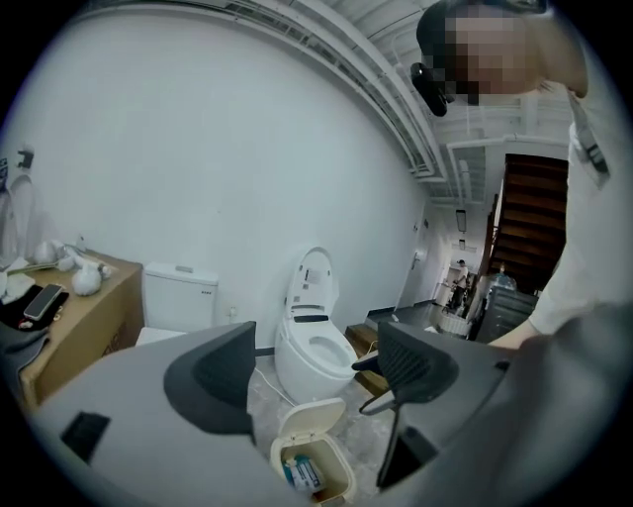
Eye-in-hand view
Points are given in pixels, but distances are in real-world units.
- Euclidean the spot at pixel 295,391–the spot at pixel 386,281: 1.70 m.
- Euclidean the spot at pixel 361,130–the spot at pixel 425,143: 0.89 m.
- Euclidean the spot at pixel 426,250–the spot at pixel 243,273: 3.44 m.
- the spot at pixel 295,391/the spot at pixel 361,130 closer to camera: The spot at pixel 295,391.
